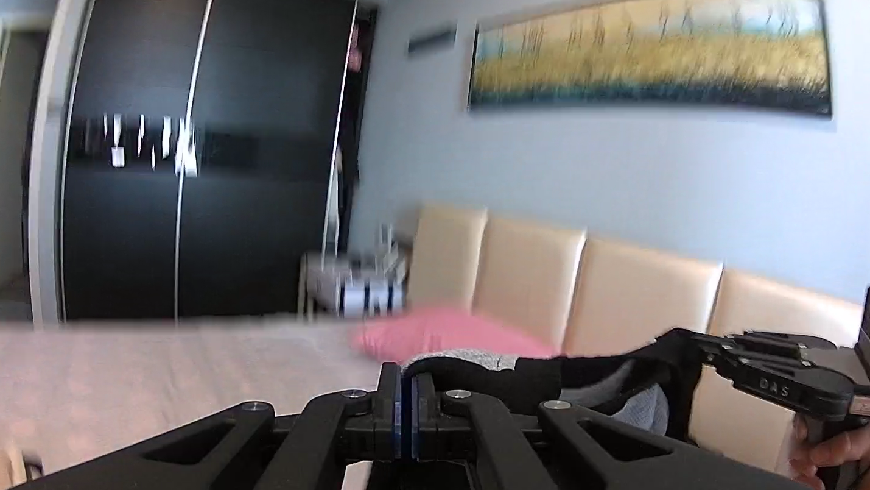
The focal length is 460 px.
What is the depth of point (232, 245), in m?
2.425
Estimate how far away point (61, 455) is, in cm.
68.2
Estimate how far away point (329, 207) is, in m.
2.705
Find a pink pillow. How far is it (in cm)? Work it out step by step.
Position in the image: (430, 330)
Opposite edges: (352, 337), (520, 331)
Size in pixels = sqrt((520 - 352)**2 + (337 - 331)**2) = 168 px
Physical size ~ 56.0 cm
Distance from the camera = focal length * physical size / size in pixels = 460 * 56.0 / 168 = 153.3 cm
